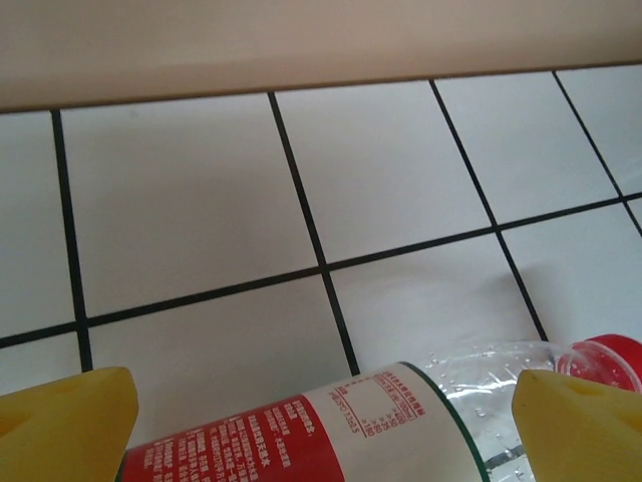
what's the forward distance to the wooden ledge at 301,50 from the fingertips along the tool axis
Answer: 14.9 centimetres.
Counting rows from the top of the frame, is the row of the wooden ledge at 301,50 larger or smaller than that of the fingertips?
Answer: Smaller.
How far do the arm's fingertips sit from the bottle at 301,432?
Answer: 1.2 centimetres.
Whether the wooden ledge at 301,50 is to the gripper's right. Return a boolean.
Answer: False
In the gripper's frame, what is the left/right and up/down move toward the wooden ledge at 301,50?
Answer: Left 1.1 centimetres and up 7.1 centimetres.
